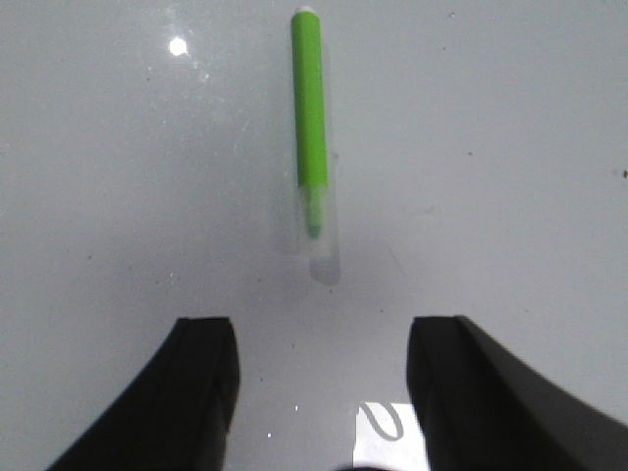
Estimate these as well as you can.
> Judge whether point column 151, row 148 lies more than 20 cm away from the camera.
Yes.
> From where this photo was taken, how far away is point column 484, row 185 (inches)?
Around 10.1 in.
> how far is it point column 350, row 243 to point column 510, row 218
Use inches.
Around 3.3 in.
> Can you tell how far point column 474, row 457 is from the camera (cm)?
Around 7.6 cm.
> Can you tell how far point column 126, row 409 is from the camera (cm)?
Around 8.2 cm.
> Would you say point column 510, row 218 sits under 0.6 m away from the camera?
Yes.
